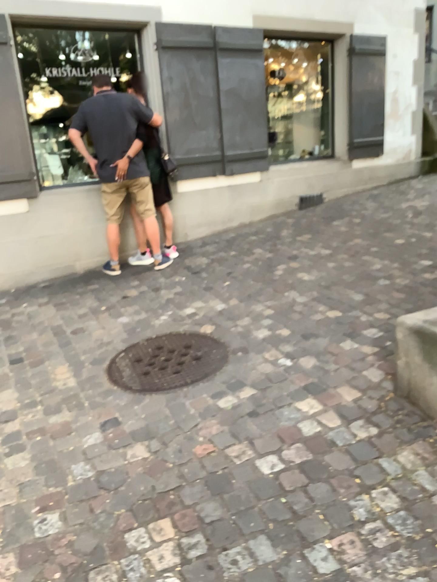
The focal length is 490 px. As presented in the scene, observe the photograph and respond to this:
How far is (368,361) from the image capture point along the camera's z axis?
2.57 meters

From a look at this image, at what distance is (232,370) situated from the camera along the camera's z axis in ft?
8.63

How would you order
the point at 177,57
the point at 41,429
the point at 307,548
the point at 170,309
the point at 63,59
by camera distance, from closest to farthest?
the point at 307,548 → the point at 41,429 → the point at 170,309 → the point at 63,59 → the point at 177,57

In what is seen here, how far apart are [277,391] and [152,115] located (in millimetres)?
2868

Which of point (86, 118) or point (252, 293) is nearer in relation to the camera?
point (252, 293)

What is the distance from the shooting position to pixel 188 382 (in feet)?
8.41

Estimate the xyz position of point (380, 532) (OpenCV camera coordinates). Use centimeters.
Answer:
(53, 81, 162)

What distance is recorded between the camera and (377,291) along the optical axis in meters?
3.44

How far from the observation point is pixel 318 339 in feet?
9.39

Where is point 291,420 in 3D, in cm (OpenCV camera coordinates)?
(32, 58, 217)

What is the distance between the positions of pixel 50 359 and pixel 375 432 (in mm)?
1911

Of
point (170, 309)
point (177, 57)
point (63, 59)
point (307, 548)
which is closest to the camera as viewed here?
point (307, 548)

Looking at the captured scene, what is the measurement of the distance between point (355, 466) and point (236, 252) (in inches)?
116

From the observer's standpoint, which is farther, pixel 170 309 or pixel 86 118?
pixel 86 118

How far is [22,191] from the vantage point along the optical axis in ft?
13.7

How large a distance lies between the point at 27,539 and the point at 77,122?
3369mm

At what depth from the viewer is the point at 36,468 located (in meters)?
2.02

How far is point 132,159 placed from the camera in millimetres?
4246

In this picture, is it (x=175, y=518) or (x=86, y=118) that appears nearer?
(x=175, y=518)

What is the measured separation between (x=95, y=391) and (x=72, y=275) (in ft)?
7.23

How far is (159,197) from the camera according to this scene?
15.1 feet

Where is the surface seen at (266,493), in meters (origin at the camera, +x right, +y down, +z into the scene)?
(0.17, 0.75, 1.80)

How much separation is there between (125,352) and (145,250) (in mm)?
1826
